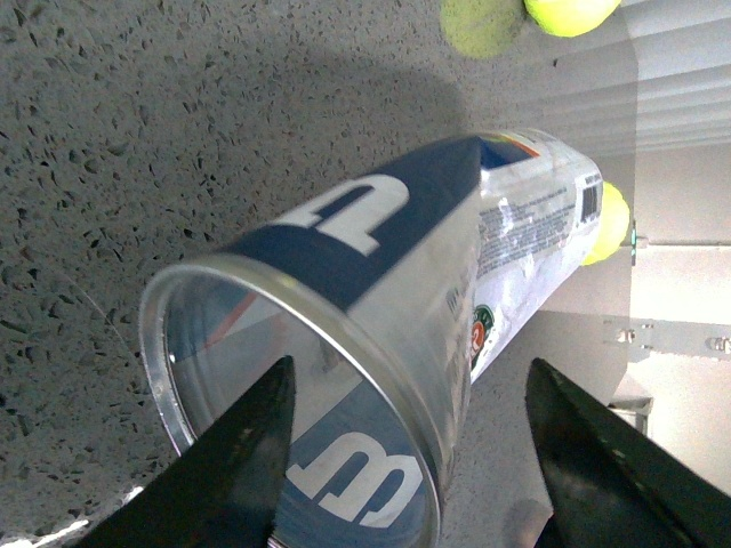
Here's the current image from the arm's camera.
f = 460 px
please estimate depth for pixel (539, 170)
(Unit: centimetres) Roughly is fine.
18 cm
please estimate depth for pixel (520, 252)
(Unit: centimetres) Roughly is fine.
17 cm
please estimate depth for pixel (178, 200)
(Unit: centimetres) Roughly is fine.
11 cm
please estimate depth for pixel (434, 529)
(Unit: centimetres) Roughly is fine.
9 cm
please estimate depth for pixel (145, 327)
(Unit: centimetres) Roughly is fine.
10 cm
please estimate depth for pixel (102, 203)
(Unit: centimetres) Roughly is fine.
10 cm
